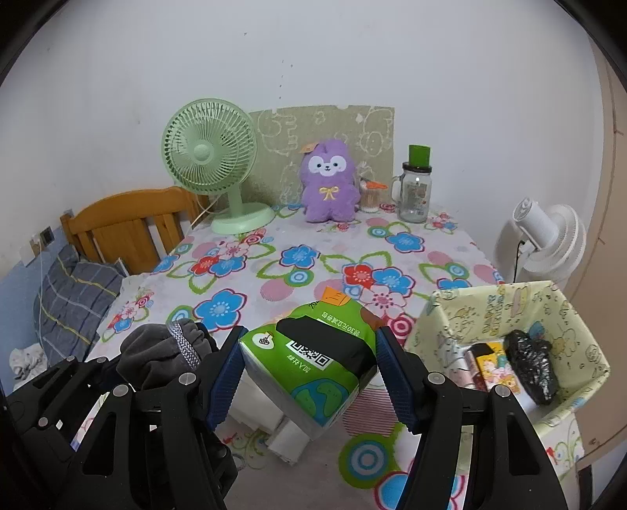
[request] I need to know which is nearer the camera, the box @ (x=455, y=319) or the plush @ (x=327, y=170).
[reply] box
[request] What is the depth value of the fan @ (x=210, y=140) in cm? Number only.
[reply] 38.9
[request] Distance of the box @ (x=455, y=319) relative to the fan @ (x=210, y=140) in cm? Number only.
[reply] 48.7
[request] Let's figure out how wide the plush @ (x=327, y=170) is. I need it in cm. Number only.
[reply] 12.5
